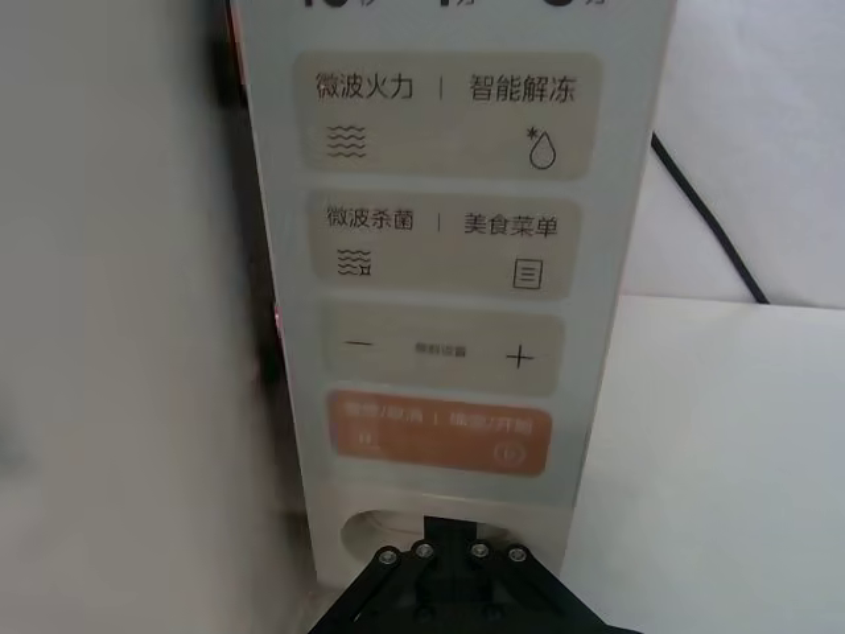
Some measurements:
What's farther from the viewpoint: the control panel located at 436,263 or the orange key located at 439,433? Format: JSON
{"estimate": "orange key"}

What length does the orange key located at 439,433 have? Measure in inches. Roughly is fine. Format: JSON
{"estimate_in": 2}

